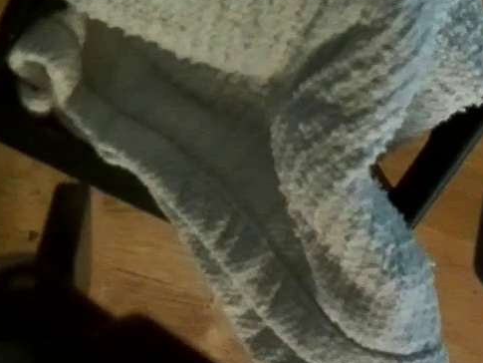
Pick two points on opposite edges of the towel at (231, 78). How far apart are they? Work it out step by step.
Actual size ≈ 12.1 cm
Opposite edges: (19, 41), (449, 116)
Apparent size = √((449 − 19)² + (116 − 41)²) = 436 px
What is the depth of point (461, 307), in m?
0.383
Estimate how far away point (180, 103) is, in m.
0.208
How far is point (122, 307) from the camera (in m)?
0.388
